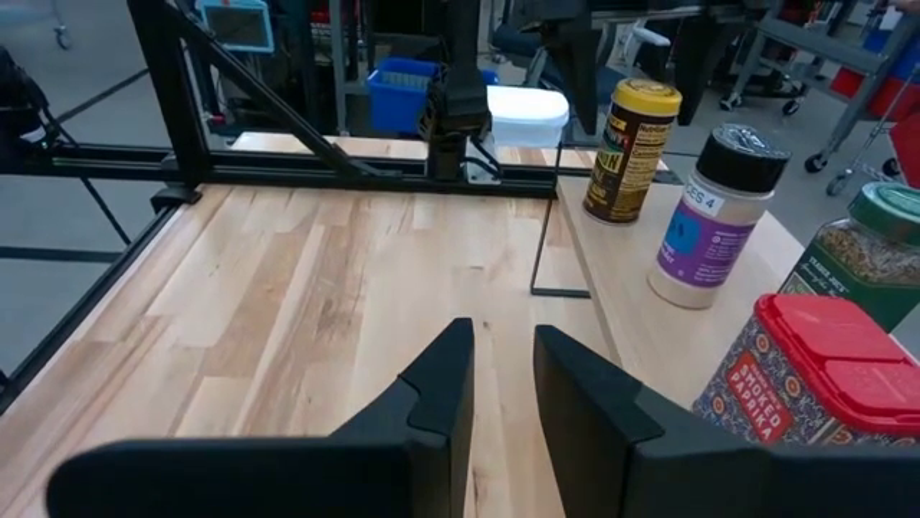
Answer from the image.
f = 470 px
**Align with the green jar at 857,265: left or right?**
right

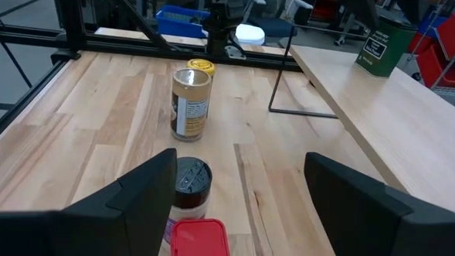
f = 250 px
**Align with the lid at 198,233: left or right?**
left

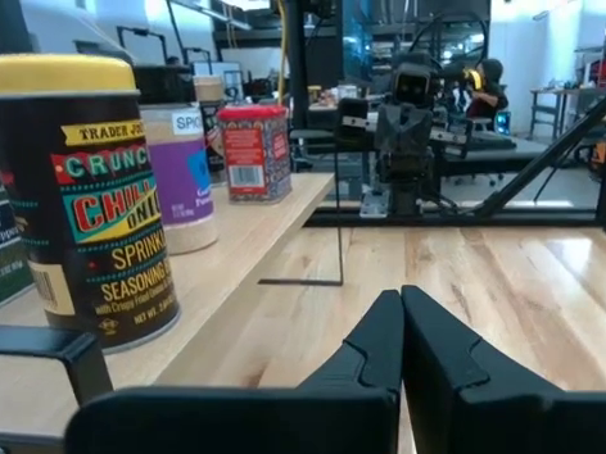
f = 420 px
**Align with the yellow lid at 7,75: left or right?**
left

